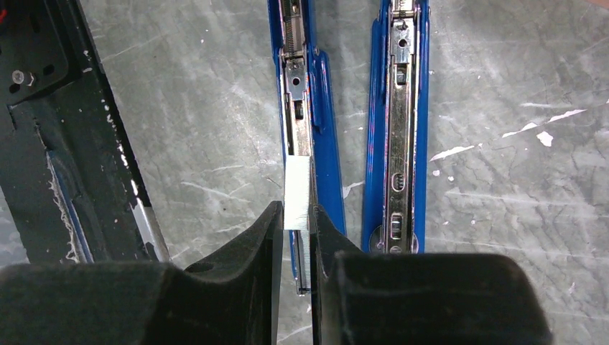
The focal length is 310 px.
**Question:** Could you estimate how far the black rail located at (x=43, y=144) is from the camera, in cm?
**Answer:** approximately 23.7cm

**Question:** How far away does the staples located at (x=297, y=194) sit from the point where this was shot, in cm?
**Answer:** approximately 14.2cm

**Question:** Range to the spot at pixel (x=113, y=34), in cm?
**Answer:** approximately 22.3cm

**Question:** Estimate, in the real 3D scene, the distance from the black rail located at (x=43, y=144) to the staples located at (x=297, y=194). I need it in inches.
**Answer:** approximately 8.8in

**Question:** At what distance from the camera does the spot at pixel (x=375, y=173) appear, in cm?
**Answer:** approximately 18.5cm

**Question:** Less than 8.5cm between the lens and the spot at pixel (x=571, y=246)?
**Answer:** no

